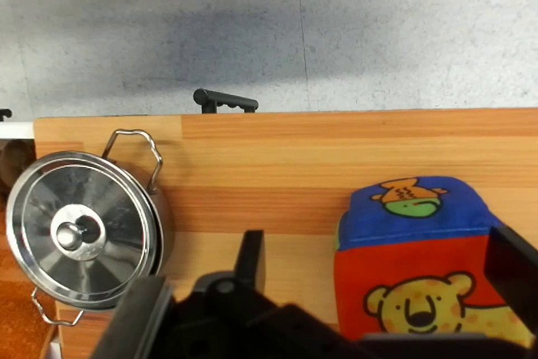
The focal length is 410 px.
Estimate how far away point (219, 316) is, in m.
0.102
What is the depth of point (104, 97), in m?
0.872
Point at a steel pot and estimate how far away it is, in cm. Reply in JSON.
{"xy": [90, 231], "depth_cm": 25.9}
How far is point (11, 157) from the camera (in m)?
0.349
